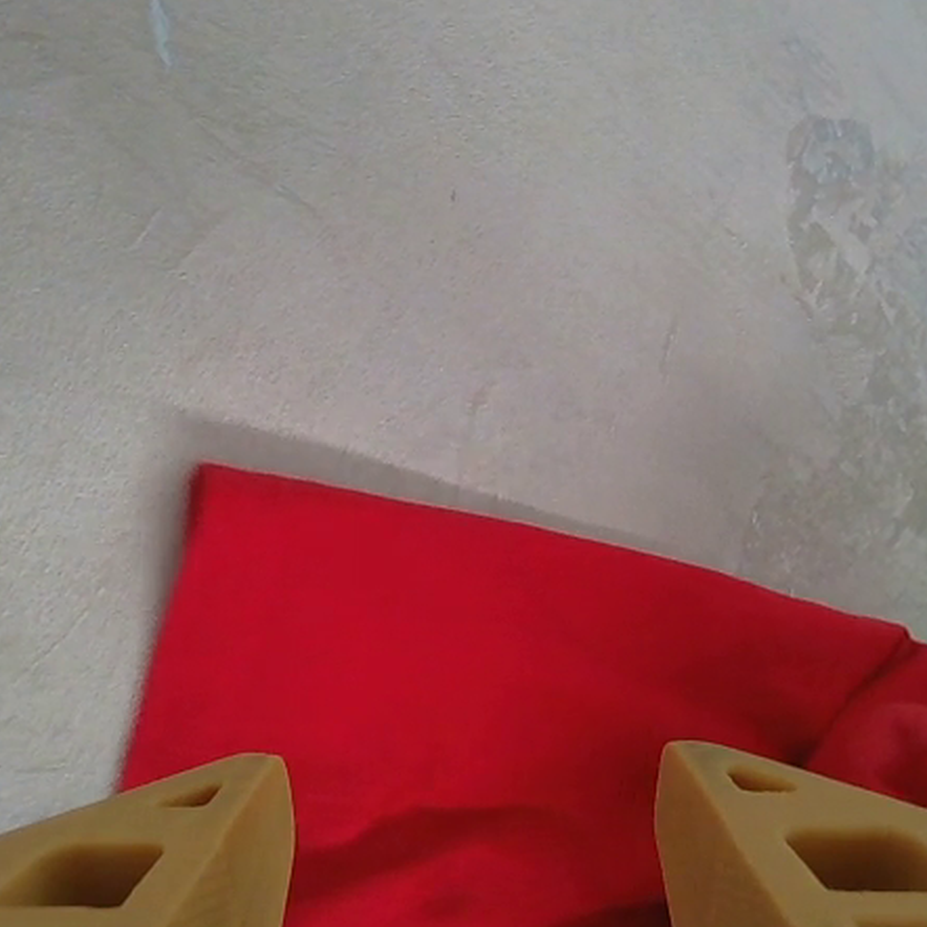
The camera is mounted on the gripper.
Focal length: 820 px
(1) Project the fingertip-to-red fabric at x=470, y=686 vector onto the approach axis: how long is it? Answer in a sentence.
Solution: I'd say 9.6 cm.
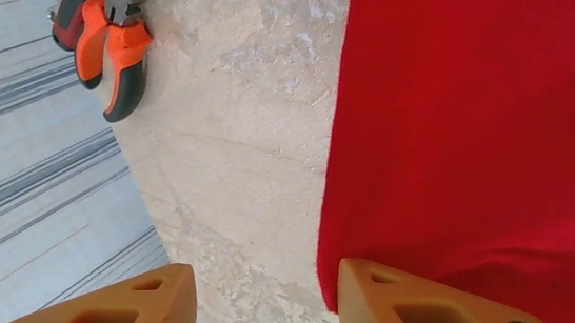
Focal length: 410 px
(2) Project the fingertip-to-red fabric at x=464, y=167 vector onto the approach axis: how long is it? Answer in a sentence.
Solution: I'd say 2.8 cm.
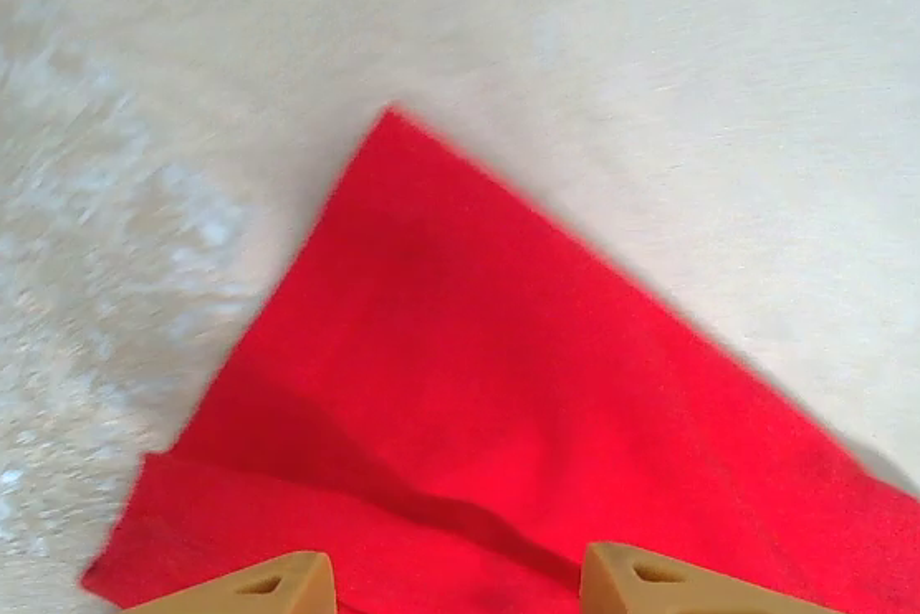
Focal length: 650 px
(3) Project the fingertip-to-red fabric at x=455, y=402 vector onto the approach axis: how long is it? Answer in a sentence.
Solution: I'd say 6.9 cm.
